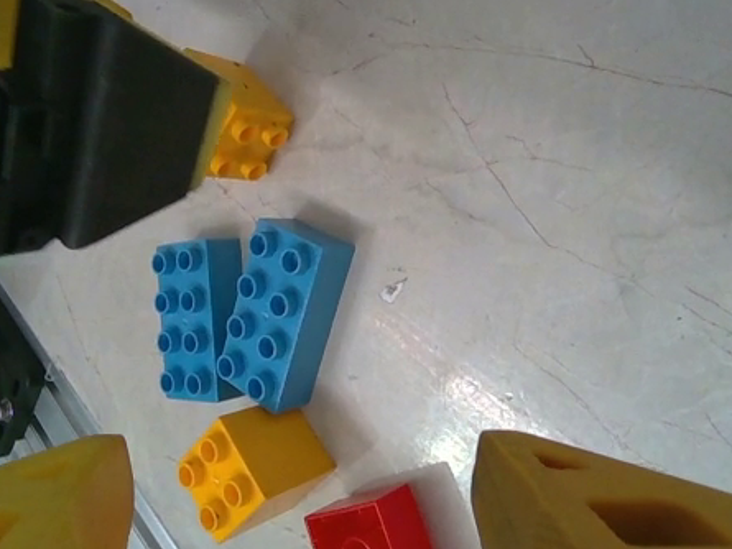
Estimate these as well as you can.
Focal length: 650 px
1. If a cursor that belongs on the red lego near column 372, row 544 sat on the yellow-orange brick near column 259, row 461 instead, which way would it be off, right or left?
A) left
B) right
A
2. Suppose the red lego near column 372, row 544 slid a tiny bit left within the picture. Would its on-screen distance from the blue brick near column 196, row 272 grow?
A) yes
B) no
B
